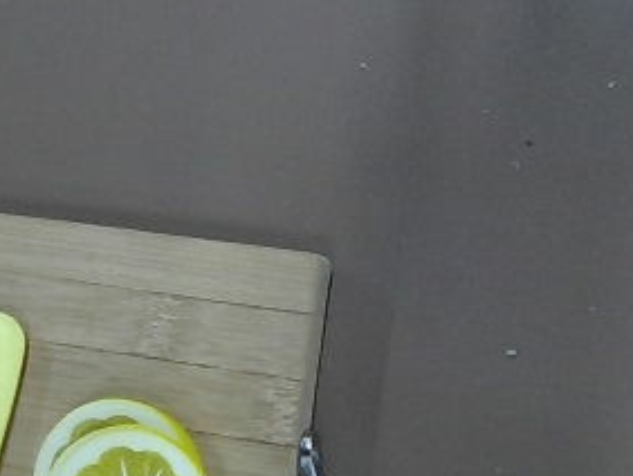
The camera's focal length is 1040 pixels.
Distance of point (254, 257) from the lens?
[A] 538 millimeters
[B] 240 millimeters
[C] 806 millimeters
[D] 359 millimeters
[D]
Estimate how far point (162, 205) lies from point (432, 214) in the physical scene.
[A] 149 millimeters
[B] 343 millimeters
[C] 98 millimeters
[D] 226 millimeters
[C]
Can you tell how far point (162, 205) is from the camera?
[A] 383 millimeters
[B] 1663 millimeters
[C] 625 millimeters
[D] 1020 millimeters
[A]
